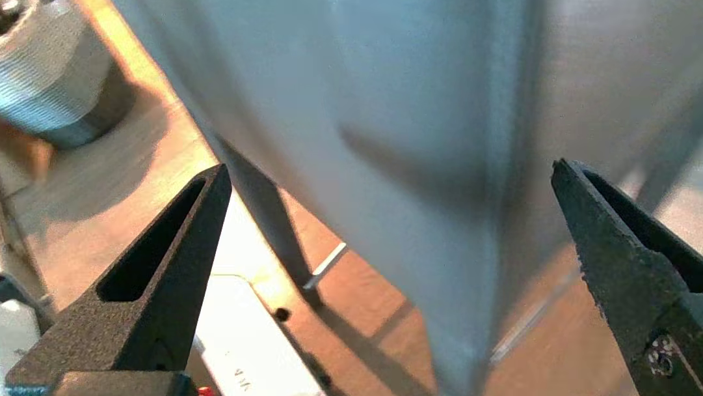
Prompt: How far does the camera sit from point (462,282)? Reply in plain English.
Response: I'd estimate 18.4 centimeters.

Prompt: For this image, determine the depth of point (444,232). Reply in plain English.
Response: I'd say 16.2 centimeters.

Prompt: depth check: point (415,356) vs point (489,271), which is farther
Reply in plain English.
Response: The more distant is point (415,356).

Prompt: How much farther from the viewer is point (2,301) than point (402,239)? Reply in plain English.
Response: By about 22.3 centimeters.

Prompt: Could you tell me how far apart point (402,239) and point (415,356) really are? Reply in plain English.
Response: That's roughly 59.4 centimeters.

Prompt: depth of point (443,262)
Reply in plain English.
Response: It's about 18.2 centimeters away.

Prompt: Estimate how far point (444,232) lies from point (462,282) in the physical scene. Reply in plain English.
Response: Around 3.6 centimeters.

